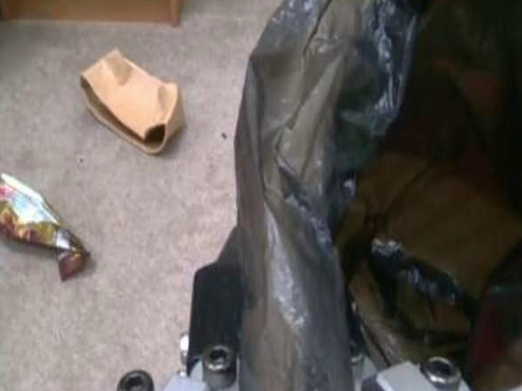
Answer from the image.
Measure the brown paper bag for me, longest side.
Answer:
7.2 in
